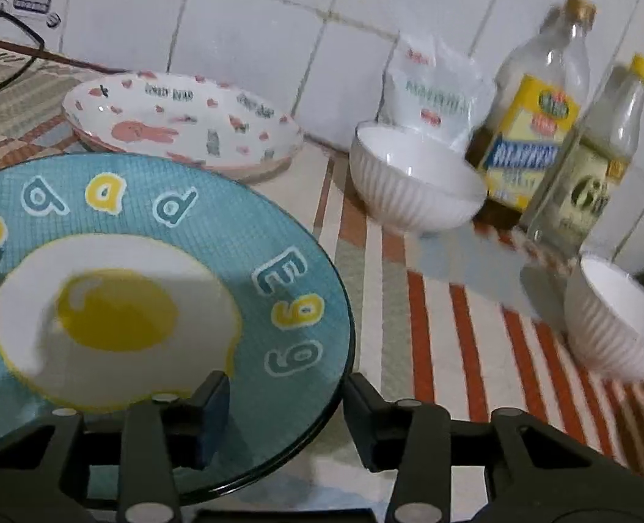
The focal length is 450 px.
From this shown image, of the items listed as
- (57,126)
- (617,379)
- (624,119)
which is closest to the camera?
(617,379)

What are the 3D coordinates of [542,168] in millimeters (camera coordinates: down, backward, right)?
(-97, -424, 228)

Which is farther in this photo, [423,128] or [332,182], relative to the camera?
[423,128]

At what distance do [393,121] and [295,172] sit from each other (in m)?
0.13

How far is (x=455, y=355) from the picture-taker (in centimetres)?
27.1

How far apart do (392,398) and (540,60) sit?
1.164 ft

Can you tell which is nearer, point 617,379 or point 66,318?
point 66,318

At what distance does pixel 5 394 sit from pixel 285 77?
42.5 cm

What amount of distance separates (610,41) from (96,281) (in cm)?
53.8

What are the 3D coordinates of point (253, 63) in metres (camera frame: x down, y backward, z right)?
(-0.216, -0.458, -0.070)

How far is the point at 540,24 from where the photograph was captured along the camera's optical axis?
15.58 inches

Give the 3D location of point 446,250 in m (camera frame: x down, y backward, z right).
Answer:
(-0.010, -0.379, 0.106)

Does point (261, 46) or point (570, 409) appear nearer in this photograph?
point (570, 409)

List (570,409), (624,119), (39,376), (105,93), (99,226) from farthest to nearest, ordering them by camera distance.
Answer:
1. (624,119)
2. (105,93)
3. (570,409)
4. (99,226)
5. (39,376)

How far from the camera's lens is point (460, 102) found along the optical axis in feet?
1.41

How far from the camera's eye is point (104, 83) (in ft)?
1.18

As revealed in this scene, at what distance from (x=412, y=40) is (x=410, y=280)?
0.26 m

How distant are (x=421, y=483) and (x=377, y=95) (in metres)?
0.46

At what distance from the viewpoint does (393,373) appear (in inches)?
9.44

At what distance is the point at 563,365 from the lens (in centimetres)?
31.0

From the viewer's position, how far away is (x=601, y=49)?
0.40m

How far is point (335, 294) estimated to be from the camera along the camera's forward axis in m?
0.18

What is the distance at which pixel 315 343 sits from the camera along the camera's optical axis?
0.561ft
